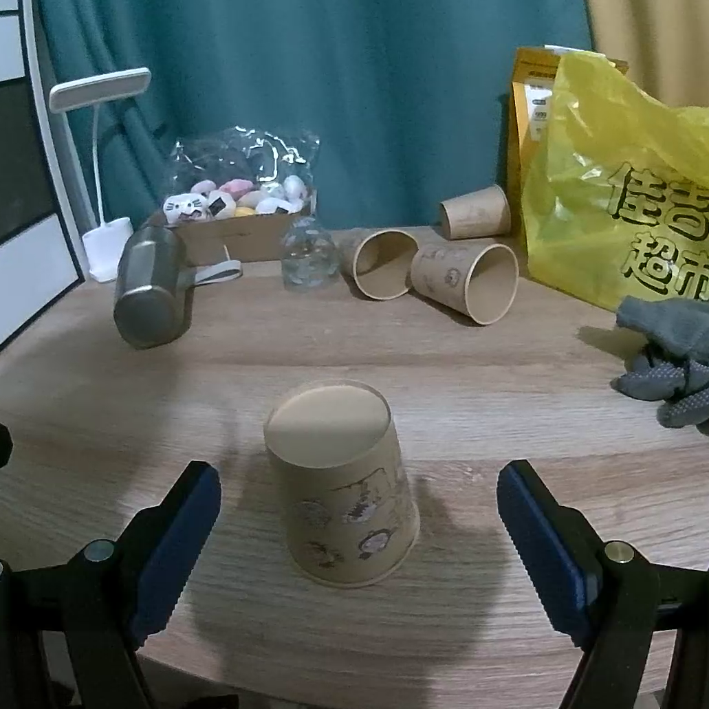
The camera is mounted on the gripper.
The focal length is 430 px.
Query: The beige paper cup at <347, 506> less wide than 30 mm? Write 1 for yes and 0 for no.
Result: 0
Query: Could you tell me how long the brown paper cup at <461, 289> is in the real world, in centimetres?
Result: 9.9 cm
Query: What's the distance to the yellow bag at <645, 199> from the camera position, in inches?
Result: 12.5 in
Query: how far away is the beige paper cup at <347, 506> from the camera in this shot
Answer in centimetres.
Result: 15.7 cm
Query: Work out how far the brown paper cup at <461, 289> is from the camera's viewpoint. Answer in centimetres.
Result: 33.5 cm
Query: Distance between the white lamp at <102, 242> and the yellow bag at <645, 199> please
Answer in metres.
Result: 0.725 m
